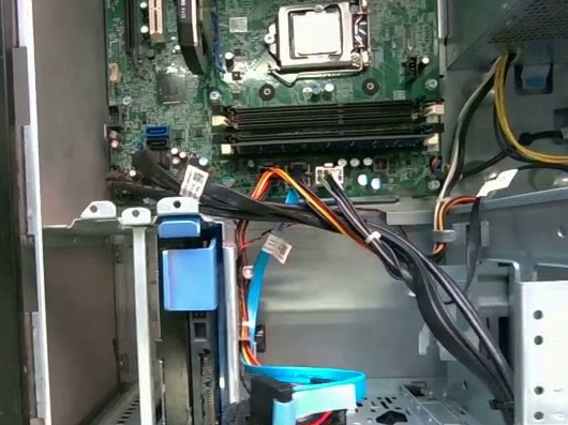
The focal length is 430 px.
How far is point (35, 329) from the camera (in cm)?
17.4
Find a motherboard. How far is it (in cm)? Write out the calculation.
Location: (314, 85)
Opposite edges: (108, 97), (441, 97)
Span in pixels = 441 - 108 = 333 px
Physical span ~ 24.5 cm
Distance from the camera = focal length * physical span / span in pixels = 430 * 24.5 / 333 = 31.6 cm
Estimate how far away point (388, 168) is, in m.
0.308
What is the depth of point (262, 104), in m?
0.314
